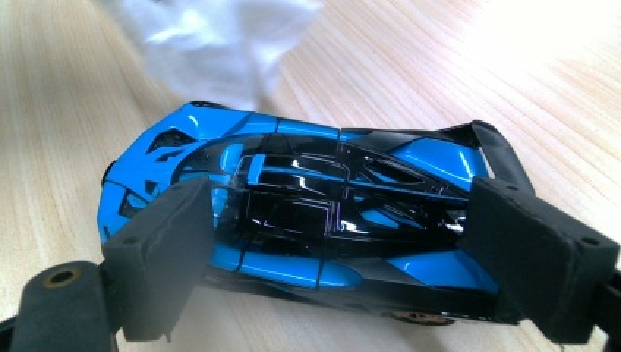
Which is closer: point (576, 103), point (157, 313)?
Point (157, 313).
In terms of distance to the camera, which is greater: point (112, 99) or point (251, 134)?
Point (112, 99).
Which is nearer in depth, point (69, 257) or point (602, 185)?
Point (69, 257).
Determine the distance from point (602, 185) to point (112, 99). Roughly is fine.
24cm.
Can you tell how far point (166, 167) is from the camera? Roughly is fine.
12cm.
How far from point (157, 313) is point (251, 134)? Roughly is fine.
7cm.
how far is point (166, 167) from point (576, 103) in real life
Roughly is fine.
21cm.
